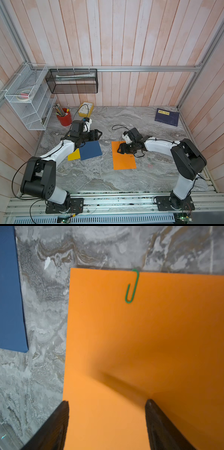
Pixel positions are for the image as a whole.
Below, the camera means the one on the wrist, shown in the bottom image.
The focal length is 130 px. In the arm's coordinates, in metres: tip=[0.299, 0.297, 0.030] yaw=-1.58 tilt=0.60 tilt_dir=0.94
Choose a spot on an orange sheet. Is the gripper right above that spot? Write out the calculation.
Orange sheet: at (178, 334)
Spot straight below the gripper: (116, 398)
Gap right in the image ≈ 0.043 m
Gap up in the image ≈ 0.053 m
Image right, in the arm's axes = (cos(yaw), sin(yaw)) = (cos(-1.58), sin(-1.58)) = (-0.009, -1.000)
Image up, in the arm's axes = (-sin(yaw), cos(yaw)) = (1.000, -0.009)
Move = gap right * image right + gap up * image up = 0.043 * (-0.009, -1.000) + 0.053 * (1.000, -0.009) = (0.053, -0.043) m
Goal = tip + move = (0.299, 0.297) + (0.053, -0.043) = (0.352, 0.254) m
Distance to move = sqrt(0.053^2 + (-0.043)^2) = 0.068 m
Lined up (within 0.02 m)? 0.068 >= 0.02, so no
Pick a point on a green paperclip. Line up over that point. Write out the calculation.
Green paperclip: at (132, 286)
Spot straight below the gripper: (116, 398)
Gap right in the image ≈ 0.011 m
Gap up in the image ≈ 0.084 m
Image right, in the arm's axes = (cos(yaw), sin(yaw)) = (cos(-1.58), sin(-1.58)) = (-0.009, -1.000)
Image up, in the arm's axes = (-sin(yaw), cos(yaw)) = (1.000, -0.009)
Move = gap right * image right + gap up * image up = 0.011 * (-0.009, -1.000) + 0.084 * (1.000, -0.009) = (0.084, -0.012) m
Goal = tip + move = (0.299, 0.297) + (0.084, -0.012) = (0.383, 0.285) m
Distance to move = sqrt(0.084^2 + (-0.012)^2) = 0.085 m
Lined up before moving (within 0.02 m)? 0.085 >= 0.02, so no
